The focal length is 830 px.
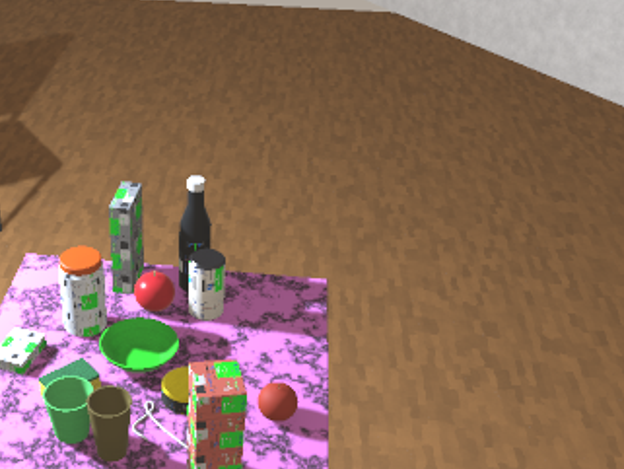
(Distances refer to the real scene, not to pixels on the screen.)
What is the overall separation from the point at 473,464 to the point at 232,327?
45.48 inches

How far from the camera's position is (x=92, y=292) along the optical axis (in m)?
1.387

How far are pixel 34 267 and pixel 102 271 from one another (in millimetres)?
284

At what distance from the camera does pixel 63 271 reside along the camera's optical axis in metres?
1.371

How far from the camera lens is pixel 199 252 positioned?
4.870 feet

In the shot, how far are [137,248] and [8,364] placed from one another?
34.4cm

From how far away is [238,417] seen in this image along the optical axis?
3.574 feet

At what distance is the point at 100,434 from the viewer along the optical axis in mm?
1164

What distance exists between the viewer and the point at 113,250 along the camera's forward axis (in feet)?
4.932

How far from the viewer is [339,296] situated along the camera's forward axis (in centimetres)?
298.1

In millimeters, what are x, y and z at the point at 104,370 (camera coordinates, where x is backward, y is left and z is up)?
(-1368, 353, -231)

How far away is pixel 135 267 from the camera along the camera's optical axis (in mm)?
1554

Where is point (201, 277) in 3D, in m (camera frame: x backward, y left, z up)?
(-1.456, 0.196, -0.075)

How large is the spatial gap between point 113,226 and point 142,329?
0.197 m

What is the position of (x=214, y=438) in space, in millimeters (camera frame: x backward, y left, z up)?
(-1100, 130, -277)

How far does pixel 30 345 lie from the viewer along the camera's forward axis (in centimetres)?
136.6
